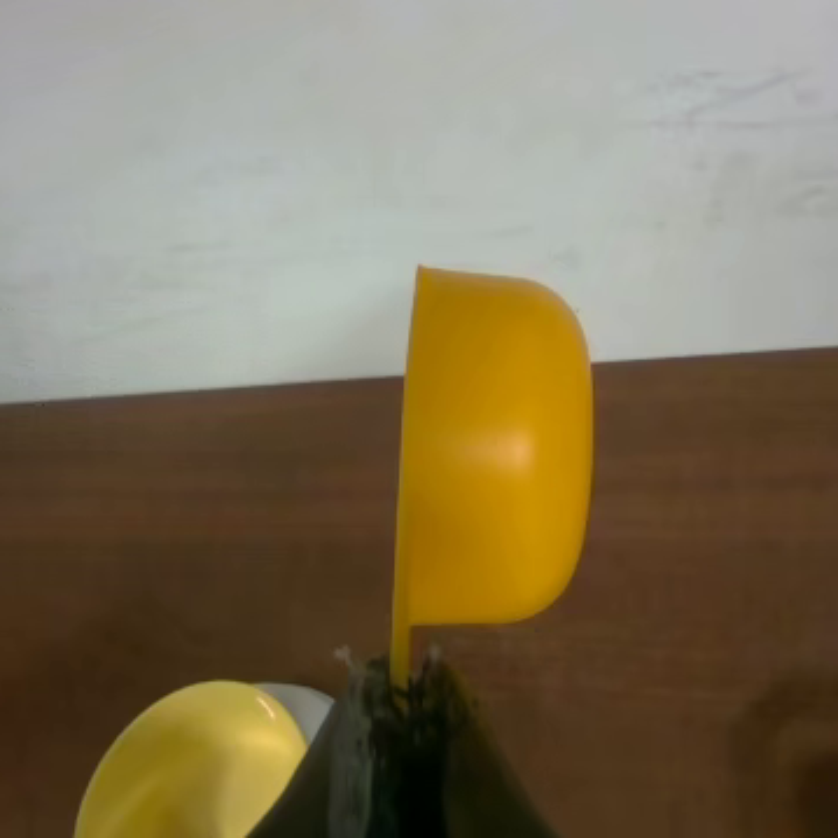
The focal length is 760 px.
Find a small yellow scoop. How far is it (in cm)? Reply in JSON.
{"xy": [498, 402], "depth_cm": 10.2}
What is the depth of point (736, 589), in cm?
42.3
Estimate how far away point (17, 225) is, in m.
0.56
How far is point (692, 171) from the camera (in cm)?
42.9
